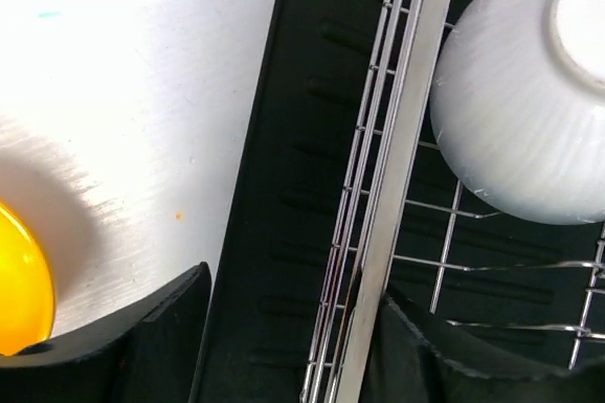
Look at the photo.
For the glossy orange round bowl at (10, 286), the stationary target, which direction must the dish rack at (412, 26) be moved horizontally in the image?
left
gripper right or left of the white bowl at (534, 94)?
left
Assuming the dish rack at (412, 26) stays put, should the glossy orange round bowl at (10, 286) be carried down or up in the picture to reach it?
up
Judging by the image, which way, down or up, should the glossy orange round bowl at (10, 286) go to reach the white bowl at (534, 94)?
up
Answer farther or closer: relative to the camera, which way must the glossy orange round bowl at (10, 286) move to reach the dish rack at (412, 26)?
closer
